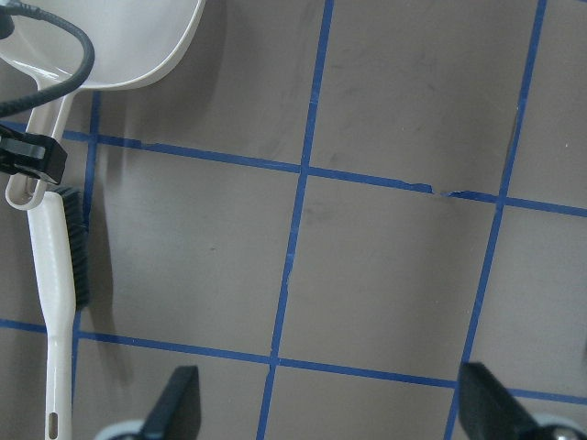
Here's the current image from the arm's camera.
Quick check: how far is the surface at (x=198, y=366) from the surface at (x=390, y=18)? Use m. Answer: Approx. 0.467 m
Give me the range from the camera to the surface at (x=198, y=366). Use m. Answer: Approx. 0.525 m
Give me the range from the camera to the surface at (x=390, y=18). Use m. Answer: Approx. 0.470 m
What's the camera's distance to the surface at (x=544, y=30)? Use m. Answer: Approx. 0.475 m
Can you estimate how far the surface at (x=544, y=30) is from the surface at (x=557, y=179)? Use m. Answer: Approx. 0.170 m
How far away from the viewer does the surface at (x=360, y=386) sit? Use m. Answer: Approx. 0.532 m
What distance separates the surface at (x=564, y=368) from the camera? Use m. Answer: Approx. 0.533 m
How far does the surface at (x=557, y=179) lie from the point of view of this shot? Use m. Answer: Approx. 0.499 m
